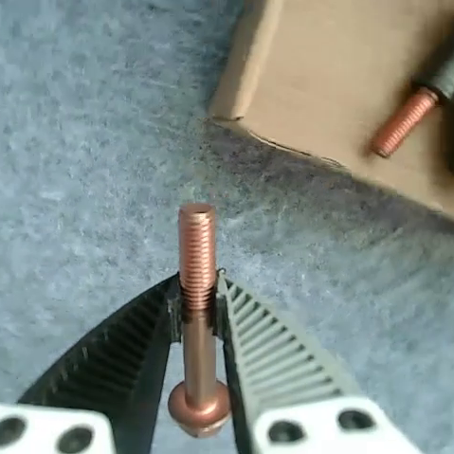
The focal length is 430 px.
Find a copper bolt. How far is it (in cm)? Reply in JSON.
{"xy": [418, 106], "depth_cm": 19.1}
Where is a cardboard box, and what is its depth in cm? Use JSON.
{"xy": [318, 70], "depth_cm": 18.4}
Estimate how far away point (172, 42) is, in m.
0.176
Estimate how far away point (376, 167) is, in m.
0.196
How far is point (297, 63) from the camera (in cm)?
18.2
